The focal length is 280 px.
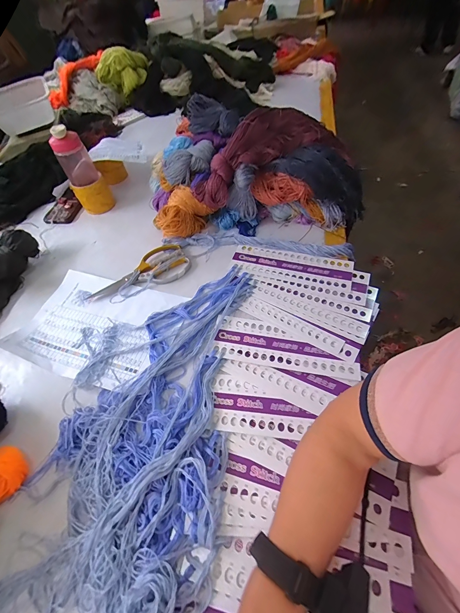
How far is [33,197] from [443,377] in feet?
3.17

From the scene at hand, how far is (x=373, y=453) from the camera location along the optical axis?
0.928 ft

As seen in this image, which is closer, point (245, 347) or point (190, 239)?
point (245, 347)

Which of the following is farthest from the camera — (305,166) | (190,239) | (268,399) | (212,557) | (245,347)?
(190,239)

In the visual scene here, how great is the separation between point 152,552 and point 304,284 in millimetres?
453

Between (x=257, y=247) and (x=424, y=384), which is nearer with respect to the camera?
(x=424, y=384)

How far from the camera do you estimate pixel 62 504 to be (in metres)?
0.36

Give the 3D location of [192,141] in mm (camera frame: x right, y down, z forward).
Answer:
(-82, -364, 613)

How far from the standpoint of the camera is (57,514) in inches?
14.07

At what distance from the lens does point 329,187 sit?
59.2 cm

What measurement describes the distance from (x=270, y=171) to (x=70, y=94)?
1.11 m

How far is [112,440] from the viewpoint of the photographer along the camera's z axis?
0.38 metres

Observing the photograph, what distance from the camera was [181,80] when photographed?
112.7 cm

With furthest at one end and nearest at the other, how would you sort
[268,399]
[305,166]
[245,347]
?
1. [305,166]
2. [245,347]
3. [268,399]

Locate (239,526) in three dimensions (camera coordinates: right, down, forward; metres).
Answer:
(0.011, 0.261, 0.328)

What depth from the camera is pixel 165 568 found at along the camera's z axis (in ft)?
0.99

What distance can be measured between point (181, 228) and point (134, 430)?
1.356 feet

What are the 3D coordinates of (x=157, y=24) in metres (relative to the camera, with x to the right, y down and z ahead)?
(-0.351, -1.359, 1.334)

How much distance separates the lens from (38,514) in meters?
0.36

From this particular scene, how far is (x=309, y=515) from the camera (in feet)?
0.86

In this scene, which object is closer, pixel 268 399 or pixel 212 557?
pixel 212 557

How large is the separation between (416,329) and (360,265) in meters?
0.44

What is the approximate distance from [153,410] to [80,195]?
1.951 feet
